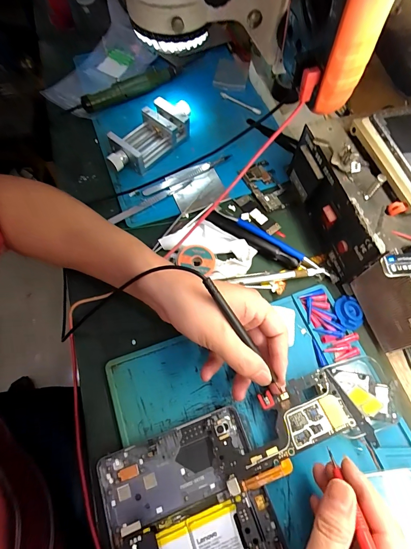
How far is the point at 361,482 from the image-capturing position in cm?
21.3

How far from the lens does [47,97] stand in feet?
1.486

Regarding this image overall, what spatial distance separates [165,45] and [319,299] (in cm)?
31.9

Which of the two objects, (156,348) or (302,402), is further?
(156,348)

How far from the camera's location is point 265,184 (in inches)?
15.92

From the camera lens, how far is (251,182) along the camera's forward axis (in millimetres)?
401

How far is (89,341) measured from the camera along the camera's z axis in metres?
0.316

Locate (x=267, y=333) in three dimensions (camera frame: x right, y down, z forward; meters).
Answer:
(0.056, 0.054, 0.279)

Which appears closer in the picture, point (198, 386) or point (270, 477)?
point (270, 477)

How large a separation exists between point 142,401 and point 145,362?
0.035 m

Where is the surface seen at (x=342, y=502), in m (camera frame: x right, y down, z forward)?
(0.089, 0.149, 0.200)

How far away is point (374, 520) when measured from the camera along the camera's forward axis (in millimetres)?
197

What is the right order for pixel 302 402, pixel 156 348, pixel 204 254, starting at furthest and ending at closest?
pixel 204 254, pixel 156 348, pixel 302 402

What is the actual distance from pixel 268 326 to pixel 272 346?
2.0cm

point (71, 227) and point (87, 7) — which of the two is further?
point (87, 7)

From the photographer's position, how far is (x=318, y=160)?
0.325 metres

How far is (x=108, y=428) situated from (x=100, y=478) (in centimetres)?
3.9

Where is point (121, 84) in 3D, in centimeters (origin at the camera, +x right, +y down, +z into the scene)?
(-12.0, -27.1, 43.9)

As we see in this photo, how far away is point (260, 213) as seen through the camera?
38.4 centimetres

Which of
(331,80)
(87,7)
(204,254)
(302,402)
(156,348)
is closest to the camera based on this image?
(331,80)

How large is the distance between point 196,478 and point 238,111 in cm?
46.5

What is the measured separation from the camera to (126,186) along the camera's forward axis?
40.0 centimetres

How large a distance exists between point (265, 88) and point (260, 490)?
0.509m
